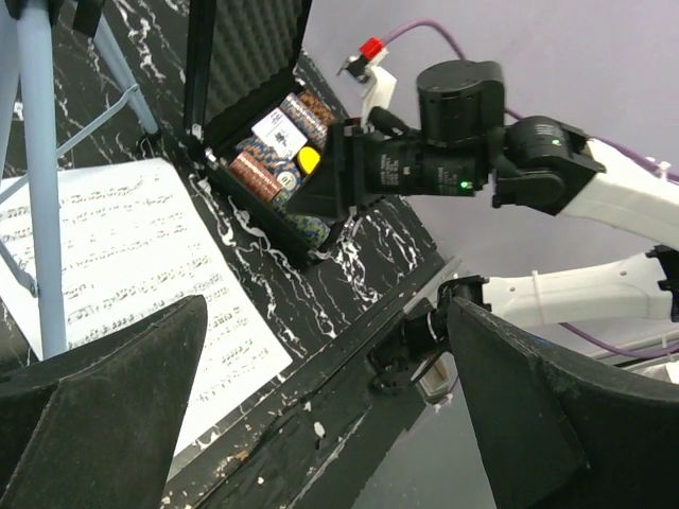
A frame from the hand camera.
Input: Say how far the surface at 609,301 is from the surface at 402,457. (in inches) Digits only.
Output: 12.3
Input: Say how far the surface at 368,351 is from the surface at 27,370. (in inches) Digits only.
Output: 20.8
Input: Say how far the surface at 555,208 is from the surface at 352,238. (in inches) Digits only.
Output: 13.4
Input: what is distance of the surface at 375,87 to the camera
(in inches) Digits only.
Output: 15.5
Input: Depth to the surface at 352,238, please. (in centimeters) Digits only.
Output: 67.1
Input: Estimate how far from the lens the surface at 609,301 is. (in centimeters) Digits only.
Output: 46.8
